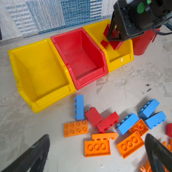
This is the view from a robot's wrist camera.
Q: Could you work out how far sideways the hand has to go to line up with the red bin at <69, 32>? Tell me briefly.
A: From here, 90 mm to the left.
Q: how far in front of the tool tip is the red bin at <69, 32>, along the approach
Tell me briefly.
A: Still 306 mm.
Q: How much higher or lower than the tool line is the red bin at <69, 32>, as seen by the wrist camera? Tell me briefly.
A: Looks like 83 mm up.
